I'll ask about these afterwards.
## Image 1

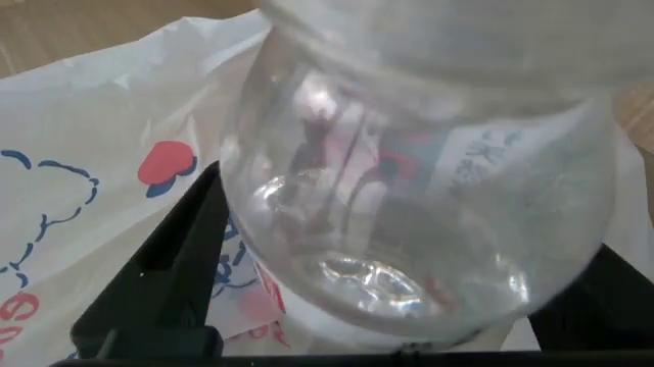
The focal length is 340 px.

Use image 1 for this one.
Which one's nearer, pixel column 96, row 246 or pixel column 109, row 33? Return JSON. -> {"estimate": "pixel column 96, row 246"}
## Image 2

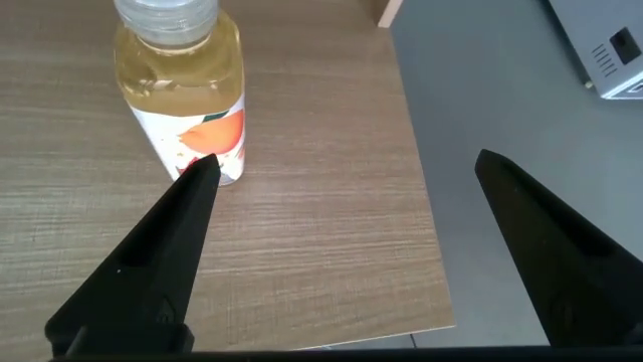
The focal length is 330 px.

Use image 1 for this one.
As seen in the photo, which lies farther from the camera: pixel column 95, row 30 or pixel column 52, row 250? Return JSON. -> {"estimate": "pixel column 95, row 30"}
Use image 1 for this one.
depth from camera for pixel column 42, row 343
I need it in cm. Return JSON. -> {"estimate_cm": 14.7}
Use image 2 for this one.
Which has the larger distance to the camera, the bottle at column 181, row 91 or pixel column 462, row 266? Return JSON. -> {"estimate": "pixel column 462, row 266"}
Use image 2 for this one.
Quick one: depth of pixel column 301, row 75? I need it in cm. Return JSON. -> {"estimate_cm": 34.4}
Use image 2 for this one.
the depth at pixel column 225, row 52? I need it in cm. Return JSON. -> {"estimate_cm": 16.1}
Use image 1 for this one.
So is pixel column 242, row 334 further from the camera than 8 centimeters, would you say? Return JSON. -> {"estimate": true}
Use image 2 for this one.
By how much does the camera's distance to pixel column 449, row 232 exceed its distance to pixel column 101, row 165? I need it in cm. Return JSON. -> {"estimate_cm": 94.0}
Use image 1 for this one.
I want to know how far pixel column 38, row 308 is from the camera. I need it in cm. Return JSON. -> {"estimate_cm": 14.3}
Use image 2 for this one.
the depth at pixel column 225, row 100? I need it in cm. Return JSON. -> {"estimate_cm": 17.1}
